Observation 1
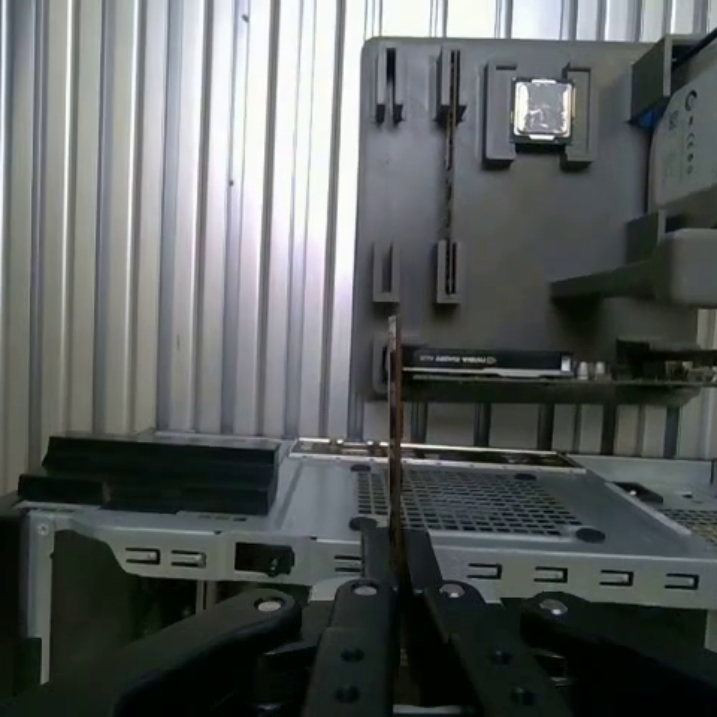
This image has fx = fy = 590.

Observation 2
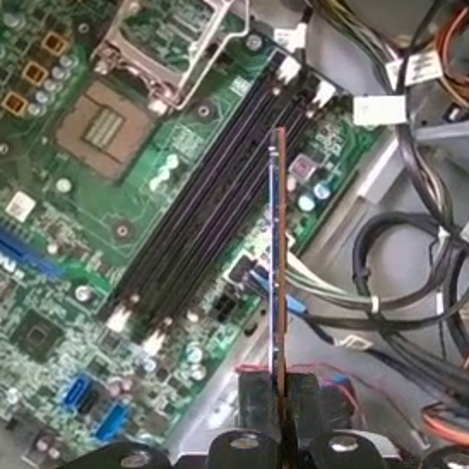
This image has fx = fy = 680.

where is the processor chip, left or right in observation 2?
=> left
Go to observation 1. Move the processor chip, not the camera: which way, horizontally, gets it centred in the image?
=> left
